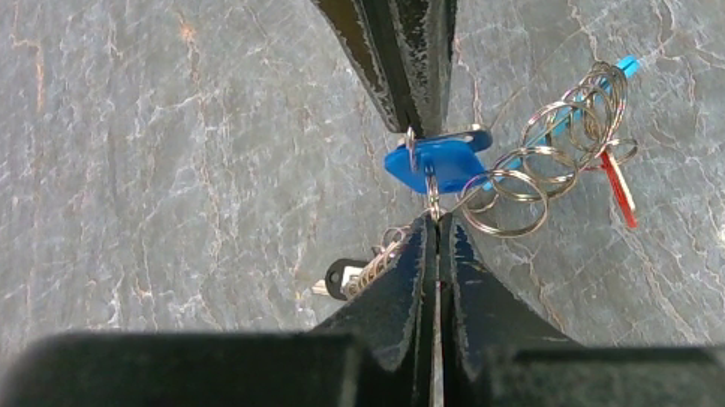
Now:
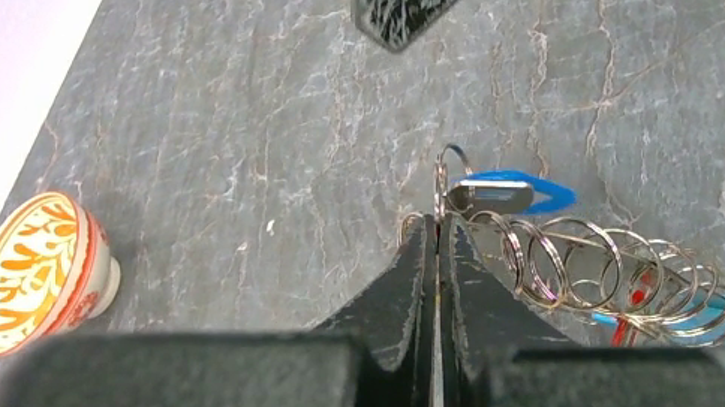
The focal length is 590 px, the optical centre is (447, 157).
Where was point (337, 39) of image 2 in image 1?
[198, 126]
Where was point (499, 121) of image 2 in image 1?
[380, 181]
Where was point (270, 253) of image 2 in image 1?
hidden
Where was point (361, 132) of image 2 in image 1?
[242, 221]
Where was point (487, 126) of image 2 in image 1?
[369, 188]
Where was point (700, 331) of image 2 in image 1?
hidden
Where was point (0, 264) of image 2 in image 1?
out of view
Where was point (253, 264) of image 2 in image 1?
hidden
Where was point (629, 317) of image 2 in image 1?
hidden
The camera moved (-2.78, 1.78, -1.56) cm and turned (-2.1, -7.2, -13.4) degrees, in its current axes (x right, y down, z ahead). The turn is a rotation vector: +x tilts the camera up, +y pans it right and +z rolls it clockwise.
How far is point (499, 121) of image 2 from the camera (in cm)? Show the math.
Match in image 1: (380, 181)
Lens distortion: small
With the camera's turn undone = (380, 181) rotated by (2.1, 7.2, 13.4) degrees = (453, 152)
Disparity in x = 453 - 499 = -46 px
Pixels from centre = 453 - 447 = 6 px
Depth = (focal length * move right - pixels from centre * move ahead) / disparity = (590 * (-2.78) - 6 * (-1.56)) / (-46) = (-1640.2 - (-9.36)) / (-46) = -1630.84 / (-46) = 35.5 cm
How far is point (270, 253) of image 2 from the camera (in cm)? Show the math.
Match in image 1: hidden, so can't triangulate
Estimated depth: about 38.6 cm
